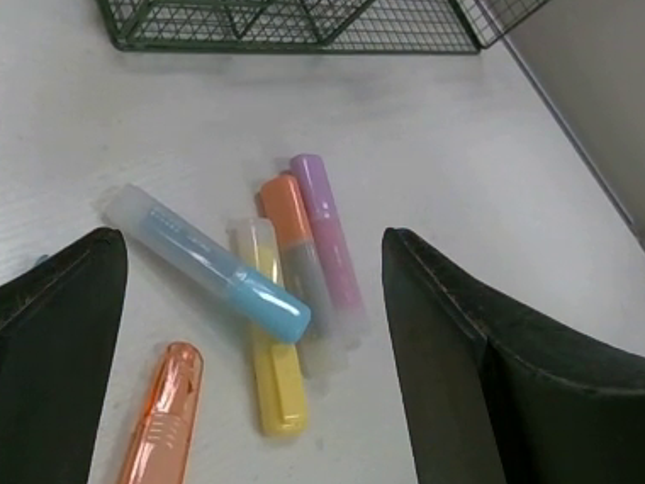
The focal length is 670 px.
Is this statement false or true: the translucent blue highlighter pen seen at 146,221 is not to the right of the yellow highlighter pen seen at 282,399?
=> true
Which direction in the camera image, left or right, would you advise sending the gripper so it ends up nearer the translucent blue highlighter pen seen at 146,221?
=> left
